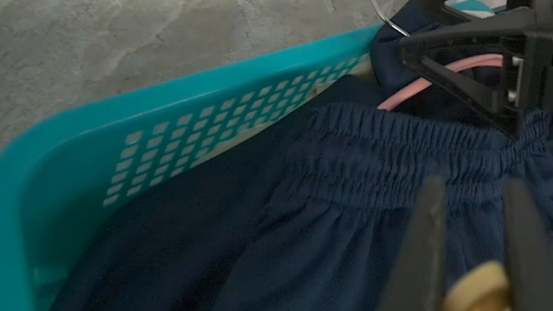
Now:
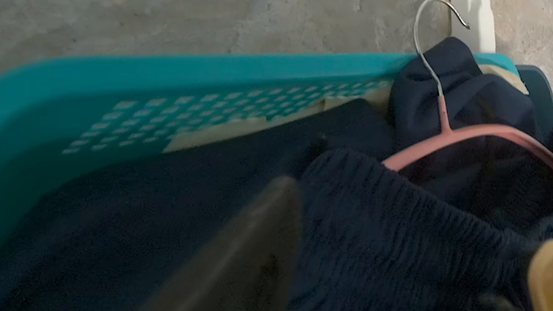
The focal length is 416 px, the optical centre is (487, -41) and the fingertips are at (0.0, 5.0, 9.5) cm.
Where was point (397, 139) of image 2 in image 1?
[385, 93]
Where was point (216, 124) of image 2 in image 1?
[228, 139]
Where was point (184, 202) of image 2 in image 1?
[215, 197]
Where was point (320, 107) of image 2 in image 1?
[312, 95]
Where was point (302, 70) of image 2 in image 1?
[284, 63]
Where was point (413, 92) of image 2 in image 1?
[386, 51]
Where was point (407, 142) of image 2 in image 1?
[393, 91]
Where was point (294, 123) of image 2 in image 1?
[292, 113]
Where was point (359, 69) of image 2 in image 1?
[336, 50]
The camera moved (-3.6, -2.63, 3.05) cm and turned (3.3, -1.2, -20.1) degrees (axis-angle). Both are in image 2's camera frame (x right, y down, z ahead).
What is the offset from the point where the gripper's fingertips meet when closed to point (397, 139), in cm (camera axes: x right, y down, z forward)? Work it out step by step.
Same point in image 1: (385, 93)
Lens distortion: small
Without the rotation = (385, 93) rotated by (-3.3, 1.2, 20.1) degrees = (348, 76)
Disparity in y = 76 - 139 = -63 px
Pixels from centre = 76 - (-41) = 117 px
Depth = (focal length · move down - pixels from centre · move ahead) / disparity = (416 · (-2.63) - 117 · 3.05) / (-63) = (-1094.08 - 356.85) / (-63) = -1450.93 / (-63) = 23.0 cm
Right of the camera ≈ -4.9 cm
Down from the camera ≈ 9.3 cm
From the fingertips = (right, down, depth) - fingertips = (-4.9, 9.3, 23.0) - (0.0, 5.0, 9.5) = (-4.9, 4.3, 13.5) cm
Between the fingers? no
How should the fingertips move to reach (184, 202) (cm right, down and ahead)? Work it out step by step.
Same point in image 1: (215, 197)
Lens distortion: small
Without the rotation = (215, 197) rotated by (-3.3, 1.2, 20.1) degrees = (150, 116)
Disparity in y = 116 - 202 = -86 px
Pixels from centre = 116 - (-41) = 157 px
Depth = (focal length · move down - pixels from centre · move ahead) / disparity = (416 · (-2.63) - 157 · 3.05) / (-86) = (-1094.08 - 478.85) / (-86) = -1572.93 / (-86) = 18.3 cm
Right of the camera ≈ -13.3 cm
Down from the camera ≈ 10.0 cm
From the fingertips = (right, down, depth) - fingertips = (-13.3, 10.0, 18.3) - (0.0, 5.0, 9.5) = (-13.3, 5.0, 8.8) cm
Between the fingers? no
